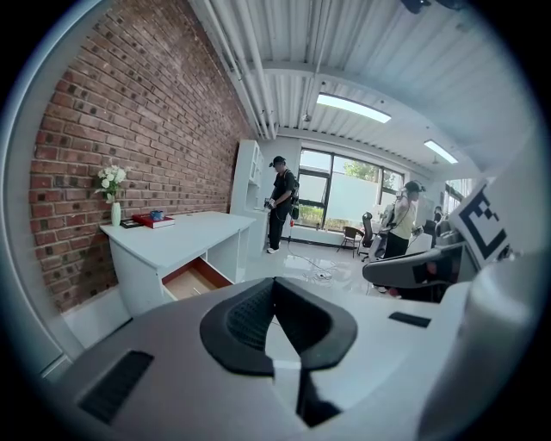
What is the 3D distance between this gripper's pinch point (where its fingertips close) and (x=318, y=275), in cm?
195.3

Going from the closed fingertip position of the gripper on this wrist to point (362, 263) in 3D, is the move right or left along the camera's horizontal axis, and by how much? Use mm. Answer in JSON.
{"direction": "right", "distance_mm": 1842}

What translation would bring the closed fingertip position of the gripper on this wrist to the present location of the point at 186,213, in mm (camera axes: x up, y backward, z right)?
(100, -997, -847)

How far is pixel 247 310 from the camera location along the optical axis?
0.072 m

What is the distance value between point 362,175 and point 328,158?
1.110 m

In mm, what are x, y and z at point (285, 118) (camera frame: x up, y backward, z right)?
(2209, -2459, 249)

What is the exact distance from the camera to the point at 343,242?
118.61 inches

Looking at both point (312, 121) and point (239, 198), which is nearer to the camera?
point (239, 198)

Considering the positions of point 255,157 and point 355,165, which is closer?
point 255,157

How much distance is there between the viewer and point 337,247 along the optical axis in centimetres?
312.1

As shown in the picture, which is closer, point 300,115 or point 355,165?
point 300,115

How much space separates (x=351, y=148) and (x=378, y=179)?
1326 mm

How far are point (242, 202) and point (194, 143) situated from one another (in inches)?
43.25

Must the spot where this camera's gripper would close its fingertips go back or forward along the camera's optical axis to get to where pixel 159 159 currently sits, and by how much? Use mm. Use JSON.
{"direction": "forward", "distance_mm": 587}

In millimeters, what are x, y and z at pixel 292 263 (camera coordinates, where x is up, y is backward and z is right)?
(-751, -2043, 296)

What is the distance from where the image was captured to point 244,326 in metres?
0.067

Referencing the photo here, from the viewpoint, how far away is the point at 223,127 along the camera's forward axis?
4.565 ft

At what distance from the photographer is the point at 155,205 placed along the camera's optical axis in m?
0.748

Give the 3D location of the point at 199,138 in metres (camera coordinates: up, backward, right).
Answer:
(0.777, -1.044, -0.726)

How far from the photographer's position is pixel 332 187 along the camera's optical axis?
3.276m

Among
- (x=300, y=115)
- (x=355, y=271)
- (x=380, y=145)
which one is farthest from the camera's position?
(x=380, y=145)

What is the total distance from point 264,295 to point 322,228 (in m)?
3.558

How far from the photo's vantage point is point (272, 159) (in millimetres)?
3020

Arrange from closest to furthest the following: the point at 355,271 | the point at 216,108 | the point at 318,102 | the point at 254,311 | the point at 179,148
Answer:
the point at 254,311
the point at 179,148
the point at 216,108
the point at 318,102
the point at 355,271

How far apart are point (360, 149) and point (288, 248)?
3135mm

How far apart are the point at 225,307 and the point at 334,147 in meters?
3.776

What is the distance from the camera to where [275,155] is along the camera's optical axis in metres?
3.009
